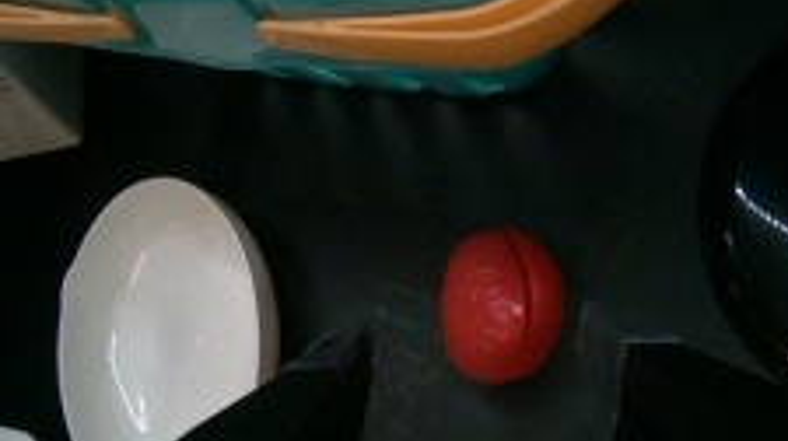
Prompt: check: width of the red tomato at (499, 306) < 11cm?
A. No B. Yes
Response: B. Yes

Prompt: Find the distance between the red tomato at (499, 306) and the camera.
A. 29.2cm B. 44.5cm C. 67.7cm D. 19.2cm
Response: D. 19.2cm

